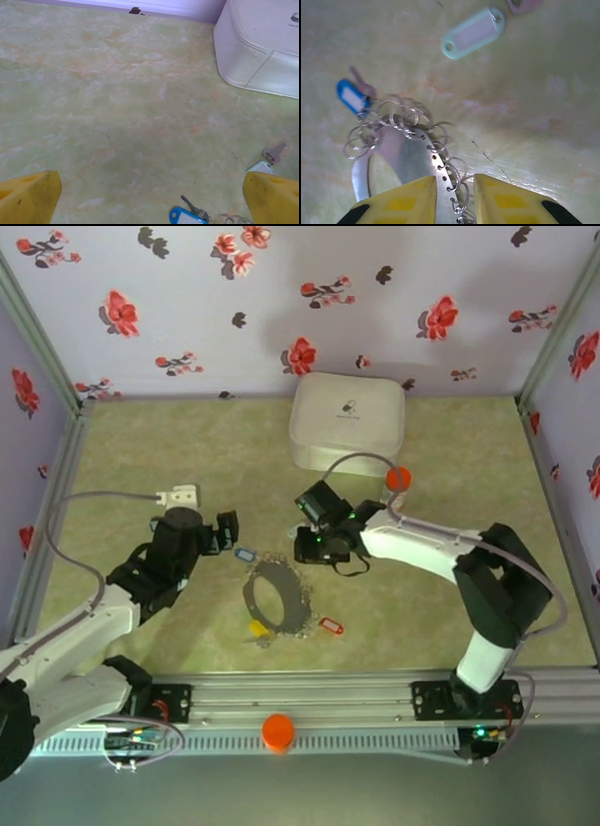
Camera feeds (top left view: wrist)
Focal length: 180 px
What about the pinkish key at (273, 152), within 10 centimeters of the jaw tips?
nope

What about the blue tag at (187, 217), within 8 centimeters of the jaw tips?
nope

